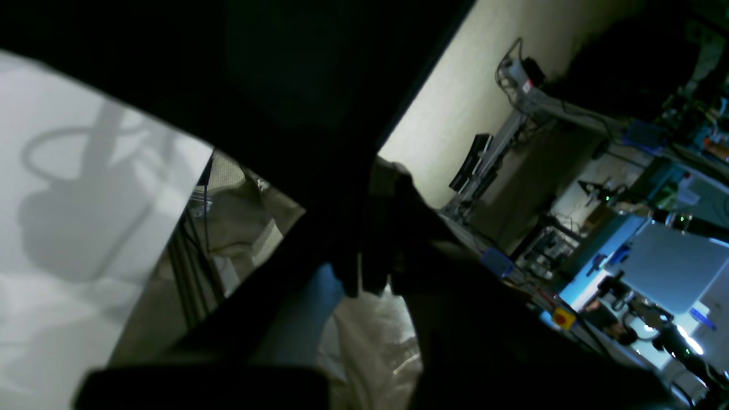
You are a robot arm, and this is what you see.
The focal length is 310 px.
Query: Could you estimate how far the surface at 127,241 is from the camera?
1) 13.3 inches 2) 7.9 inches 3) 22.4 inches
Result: 2
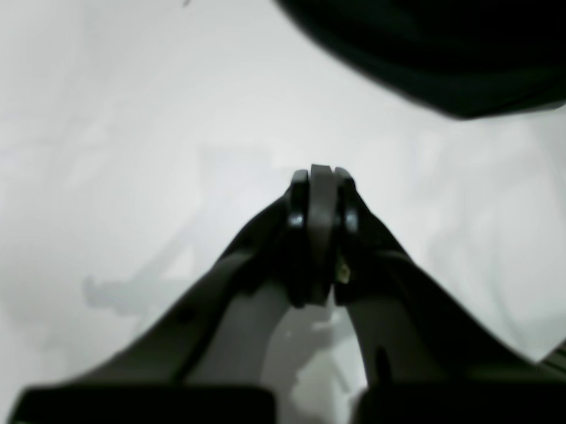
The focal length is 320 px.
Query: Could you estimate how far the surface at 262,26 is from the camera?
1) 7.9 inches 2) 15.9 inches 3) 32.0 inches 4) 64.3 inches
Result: 1
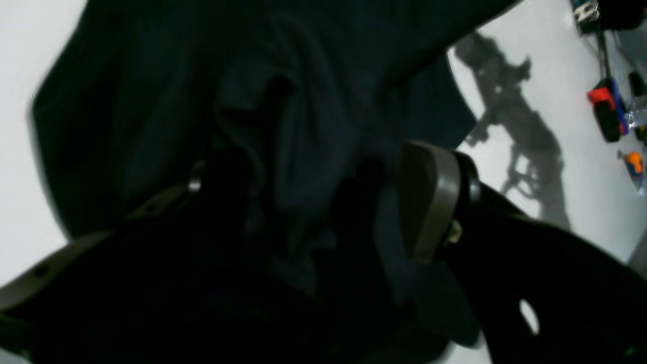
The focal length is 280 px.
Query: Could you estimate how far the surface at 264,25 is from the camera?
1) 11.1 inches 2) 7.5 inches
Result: 2
